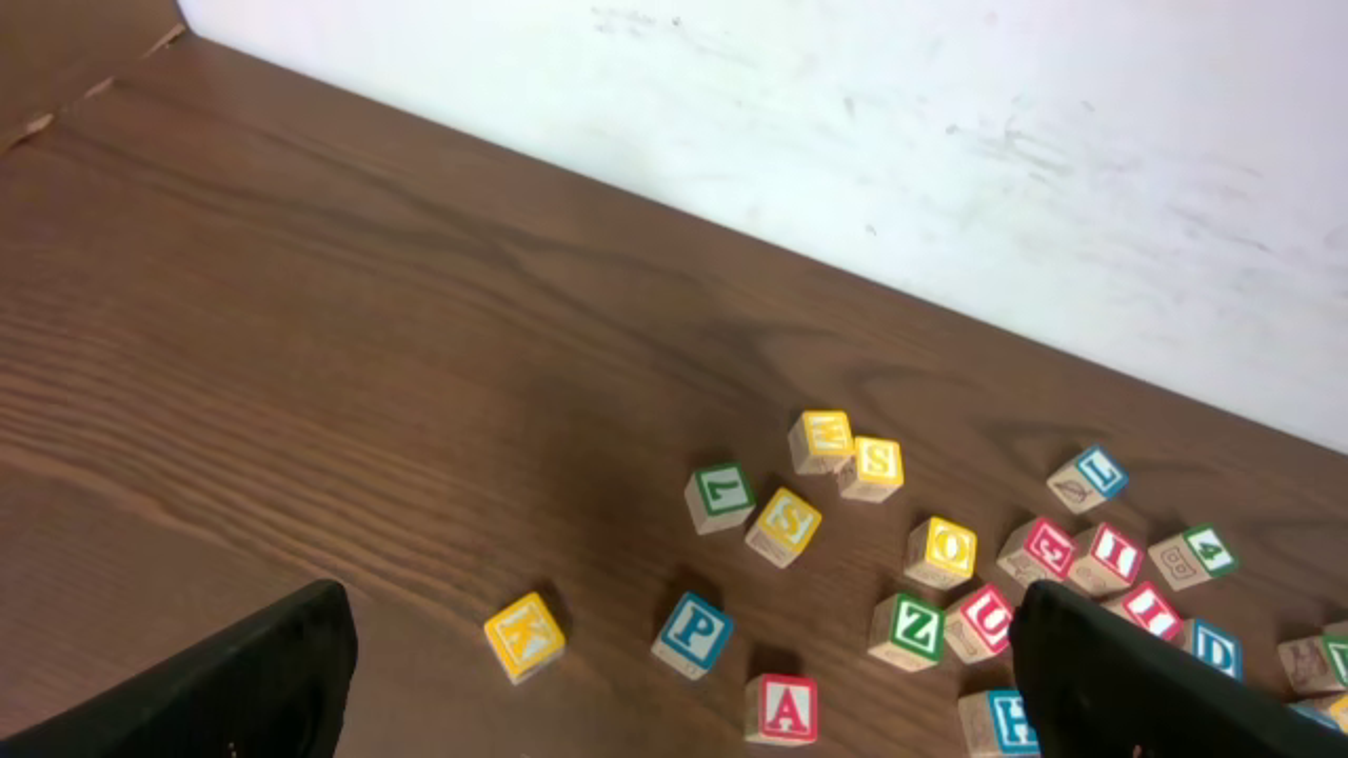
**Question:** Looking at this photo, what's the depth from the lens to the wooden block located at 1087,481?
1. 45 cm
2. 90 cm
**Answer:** 1.

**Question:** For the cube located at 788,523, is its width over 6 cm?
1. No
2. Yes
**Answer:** 1.

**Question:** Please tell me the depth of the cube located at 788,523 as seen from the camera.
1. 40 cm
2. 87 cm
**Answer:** 1.

